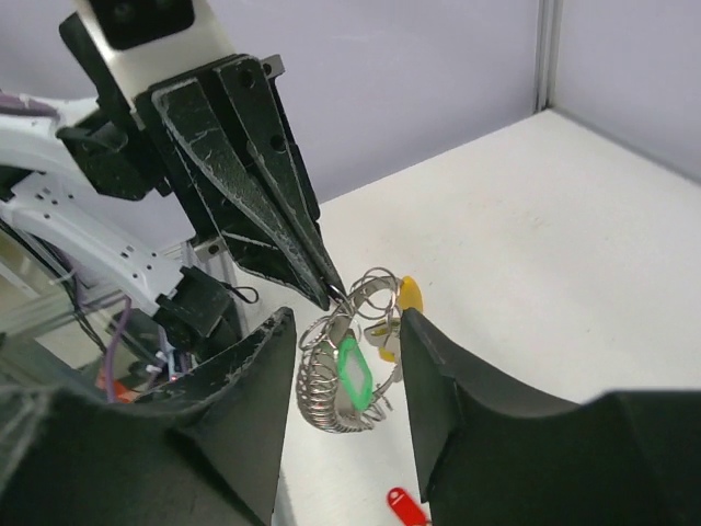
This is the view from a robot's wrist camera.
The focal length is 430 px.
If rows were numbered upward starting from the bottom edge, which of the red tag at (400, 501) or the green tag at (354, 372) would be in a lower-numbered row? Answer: The red tag.
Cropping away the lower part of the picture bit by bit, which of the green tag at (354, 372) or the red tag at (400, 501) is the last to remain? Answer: The green tag.
